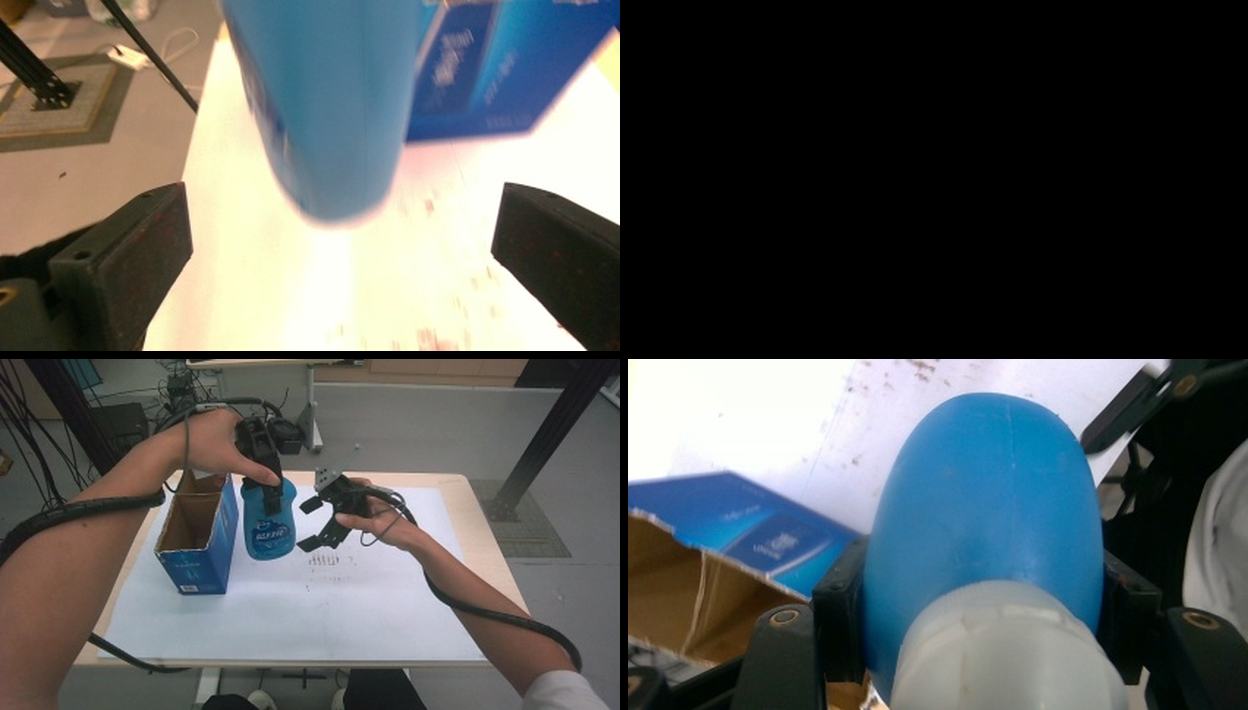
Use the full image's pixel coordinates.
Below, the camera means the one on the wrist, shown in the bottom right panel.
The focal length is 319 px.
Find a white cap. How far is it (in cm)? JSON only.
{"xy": [1004, 656], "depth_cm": 4.8}
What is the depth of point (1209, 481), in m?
0.43
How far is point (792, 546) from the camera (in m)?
0.28
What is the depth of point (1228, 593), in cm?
37.8
